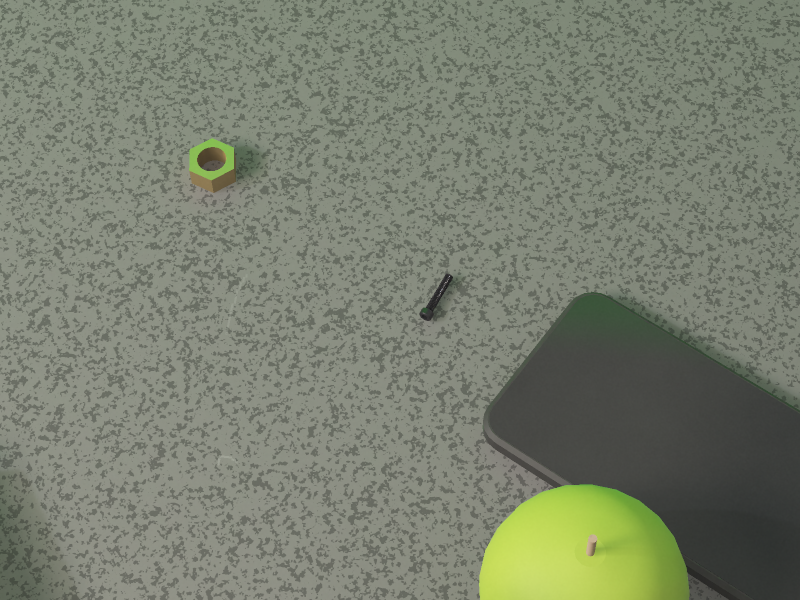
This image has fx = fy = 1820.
The camera sees the nut at 212,154 at a depth of 662 mm.
The camera sees point 101,30 at a depth of 696 mm.
The camera sees the bolt at 435,298 at a depth of 630 mm.
The camera sees point 778,507 at a depth of 583 mm.
The camera sees point 321,197 at a depth of 656 mm.
The camera sees point 512,441 at a depth of 596 mm.
In this image, the depth of point 558,591 is roughly 520 mm.
From the viewpoint of this photo, point 433,460 is 602 mm away.
